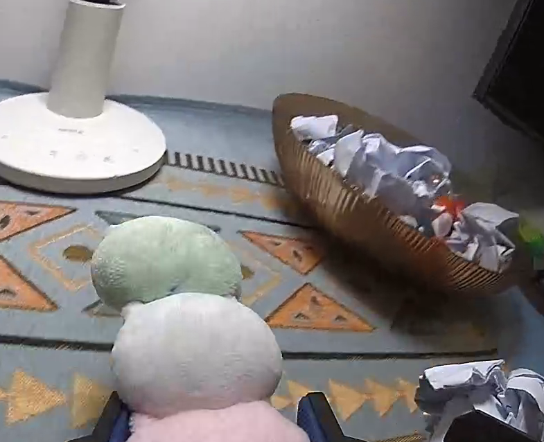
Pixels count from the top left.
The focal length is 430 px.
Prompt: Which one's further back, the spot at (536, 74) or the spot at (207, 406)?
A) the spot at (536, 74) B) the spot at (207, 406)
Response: A

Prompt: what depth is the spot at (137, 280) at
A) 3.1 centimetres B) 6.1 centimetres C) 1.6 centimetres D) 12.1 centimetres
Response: D

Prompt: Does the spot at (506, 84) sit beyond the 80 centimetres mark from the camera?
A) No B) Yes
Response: A

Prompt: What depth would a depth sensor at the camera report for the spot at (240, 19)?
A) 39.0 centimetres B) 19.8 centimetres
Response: A

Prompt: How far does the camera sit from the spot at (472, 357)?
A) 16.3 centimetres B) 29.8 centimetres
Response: B

